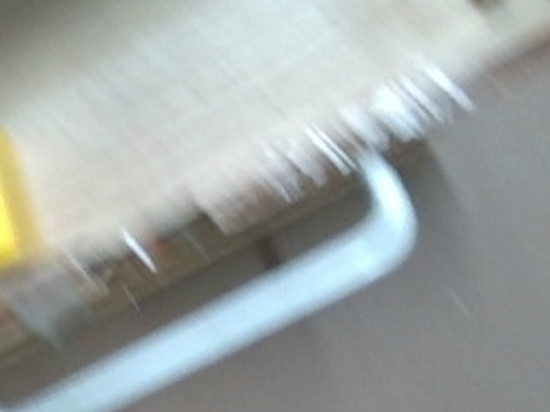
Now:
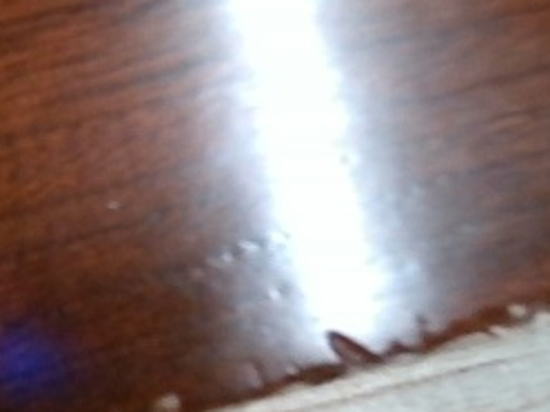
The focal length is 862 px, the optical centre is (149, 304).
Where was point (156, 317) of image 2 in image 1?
out of view
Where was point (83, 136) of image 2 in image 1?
out of view
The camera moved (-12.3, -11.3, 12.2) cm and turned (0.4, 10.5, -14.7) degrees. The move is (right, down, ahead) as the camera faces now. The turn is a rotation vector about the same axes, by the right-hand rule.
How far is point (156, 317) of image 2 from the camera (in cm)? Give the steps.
In image 1: out of view, so can't triangulate
Estimated depth ≈ 10.0 cm
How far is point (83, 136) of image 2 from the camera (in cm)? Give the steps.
In image 1: out of view, so can't triangulate
Estimated depth ≈ 9.9 cm
